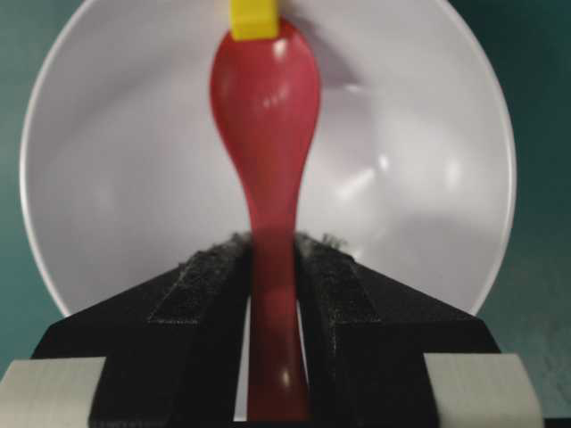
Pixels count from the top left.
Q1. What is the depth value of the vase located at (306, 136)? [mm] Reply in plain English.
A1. I can't tell, because I don't see any vase.

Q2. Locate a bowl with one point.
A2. (427, 177)

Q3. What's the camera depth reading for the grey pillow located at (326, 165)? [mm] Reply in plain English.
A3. I can't find the grey pillow in this picture.

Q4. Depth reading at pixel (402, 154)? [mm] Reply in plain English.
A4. Pixel (402, 154) sits 219 mm from the camera.

